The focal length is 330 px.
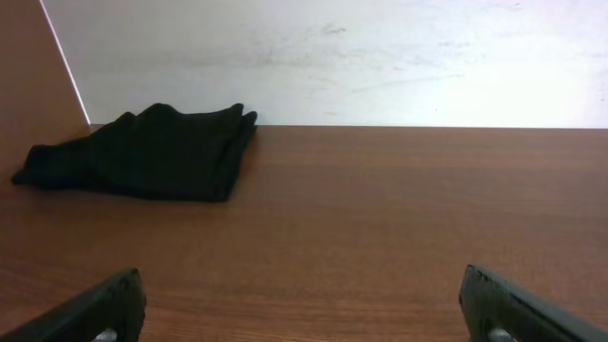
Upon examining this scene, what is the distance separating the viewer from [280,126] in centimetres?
63.8

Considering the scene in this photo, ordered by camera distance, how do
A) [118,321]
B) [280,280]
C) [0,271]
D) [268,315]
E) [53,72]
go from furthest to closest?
1. [53,72]
2. [0,271]
3. [280,280]
4. [268,315]
5. [118,321]

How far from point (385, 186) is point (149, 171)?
331 millimetres

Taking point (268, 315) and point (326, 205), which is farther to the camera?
point (326, 205)

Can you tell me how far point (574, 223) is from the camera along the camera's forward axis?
0.362 metres

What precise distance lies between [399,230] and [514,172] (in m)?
0.221

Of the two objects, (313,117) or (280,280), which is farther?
(313,117)

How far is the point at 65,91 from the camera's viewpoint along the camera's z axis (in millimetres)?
646

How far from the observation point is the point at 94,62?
2.088ft

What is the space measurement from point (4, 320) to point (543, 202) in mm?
576

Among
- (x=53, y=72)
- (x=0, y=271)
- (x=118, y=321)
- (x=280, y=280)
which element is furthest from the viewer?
(x=53, y=72)

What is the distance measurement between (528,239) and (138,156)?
1.714 ft

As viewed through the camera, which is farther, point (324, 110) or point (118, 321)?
point (324, 110)

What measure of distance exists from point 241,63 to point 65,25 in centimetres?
34.4

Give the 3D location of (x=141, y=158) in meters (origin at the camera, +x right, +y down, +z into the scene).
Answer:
(-0.246, -0.018, 0.496)

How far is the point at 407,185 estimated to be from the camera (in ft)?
1.457

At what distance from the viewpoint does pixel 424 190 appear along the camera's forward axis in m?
0.433

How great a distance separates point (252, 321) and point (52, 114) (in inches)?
23.82

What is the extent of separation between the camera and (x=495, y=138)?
551 mm

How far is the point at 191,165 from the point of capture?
1.535 ft

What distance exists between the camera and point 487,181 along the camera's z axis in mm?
444

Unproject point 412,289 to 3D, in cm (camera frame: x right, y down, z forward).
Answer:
(9.9, 10.8, 29.9)

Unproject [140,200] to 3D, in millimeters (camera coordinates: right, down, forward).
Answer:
(-221, 40, 443)
